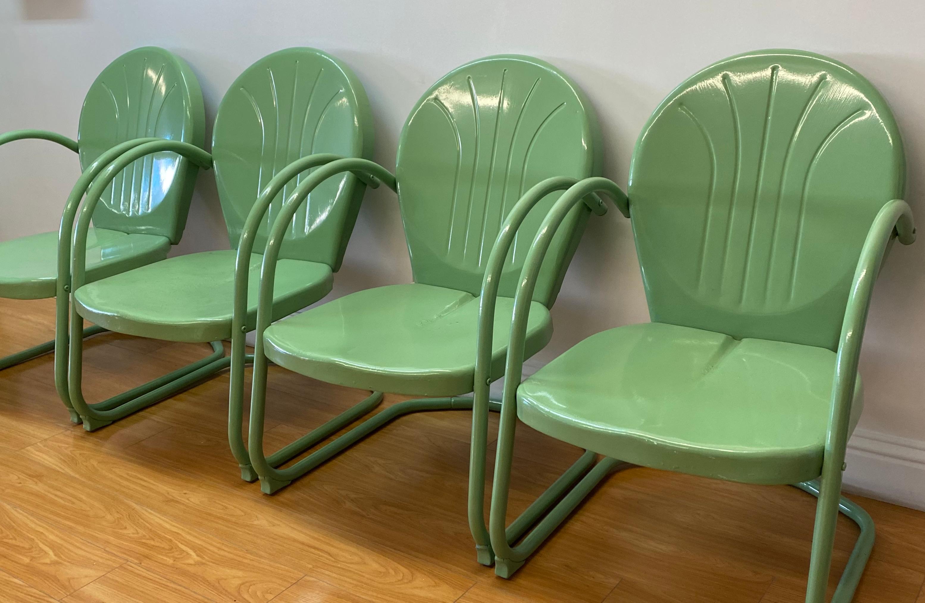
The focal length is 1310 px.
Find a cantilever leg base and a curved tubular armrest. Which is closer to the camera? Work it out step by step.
Cantilever leg base: at (345, 438), depth ≈ 236.9 cm
Curved tubular armrest: at (520, 327), depth ≈ 182.1 cm
Compare the depths: 182.1 < 236.9
Answer: curved tubular armrest
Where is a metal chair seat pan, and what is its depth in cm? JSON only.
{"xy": [689, 403], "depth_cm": 175.1}
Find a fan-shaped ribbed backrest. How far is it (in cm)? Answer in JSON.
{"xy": [762, 194], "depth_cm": 200.0}
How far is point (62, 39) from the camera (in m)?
2.982
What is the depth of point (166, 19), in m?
2.787
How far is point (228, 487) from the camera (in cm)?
221.9
